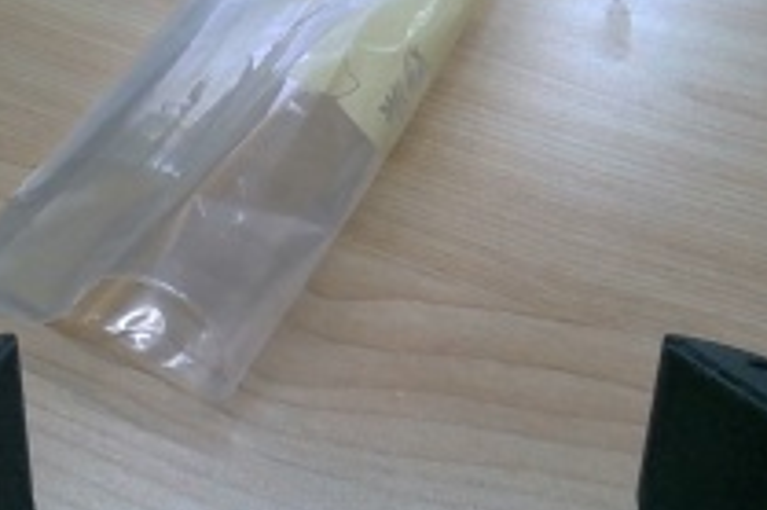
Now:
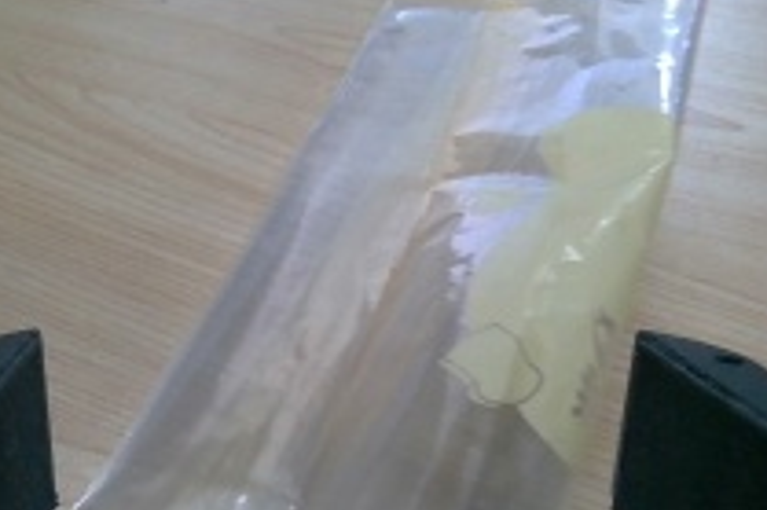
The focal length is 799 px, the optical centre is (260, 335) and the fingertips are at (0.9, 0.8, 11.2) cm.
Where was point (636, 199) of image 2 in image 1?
out of view
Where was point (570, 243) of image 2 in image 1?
[403, 12]
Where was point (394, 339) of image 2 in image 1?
[263, 82]
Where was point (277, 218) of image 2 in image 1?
[189, 15]
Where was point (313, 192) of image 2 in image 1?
out of view
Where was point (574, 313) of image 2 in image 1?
[393, 51]
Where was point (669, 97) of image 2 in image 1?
out of view
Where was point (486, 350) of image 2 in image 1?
[318, 67]
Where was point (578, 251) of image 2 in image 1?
[408, 16]
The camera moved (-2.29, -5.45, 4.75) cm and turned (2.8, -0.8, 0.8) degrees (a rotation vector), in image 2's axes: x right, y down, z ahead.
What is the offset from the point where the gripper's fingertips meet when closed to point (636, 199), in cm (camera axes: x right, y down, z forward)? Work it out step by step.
In image 1: out of view, so can't triangulate
Estimated depth ≈ 16.2 cm
Right of the camera = (x − centre x) × depth / focal length = (636 − 260) × 16.2 / 799 = 7.6 cm
Down from the camera = (y − centre y) × depth / focal length = (199 − 335) × 16.2 / 799 = -2.8 cm
From the fingertips = (right, down, depth) − fingertips = (7.6, -2.8, 16.2) − (0.9, 0.8, 11.2) = (6.7, -3.6, 5.0) cm
Is that point where the fingertips would close? no
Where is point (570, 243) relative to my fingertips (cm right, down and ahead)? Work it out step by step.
In image 1: (403, 12)
Lens distortion: small
With the camera's turn undone = (403, 12) rotated by (-2.8, 0.8, -0.8) degrees = (408, 54)
Disparity in y = 54 − 243 = -189 px
Pixels from centre = 54 − 335 = -281 px
Depth = (focal length × move down − pixels from centre × move ahead) / disparity = (799 × (-5.45) − (-281) × 4.75) / (-189) = (-4354.55 − (-1334.75)) / (-189) = -3019.8 / (-189) = 16.0 cm
Right of the camera = (x − centre x) × depth / focal length = (570 − 260) × 16.0 / 799 = 6.2 cm
Down from the camera = (y − centre y) × depth / focal length = (243 − 335) × 16.0 / 799 = -1.8 cm
From the fingertips = (right, down, depth) − fingertips = (6.2, -1.8, 16.0) − (0.9, 0.8, 11.2) = (5.3, -2.6, 4.8) cm
Is that point where the fingertips would close? no
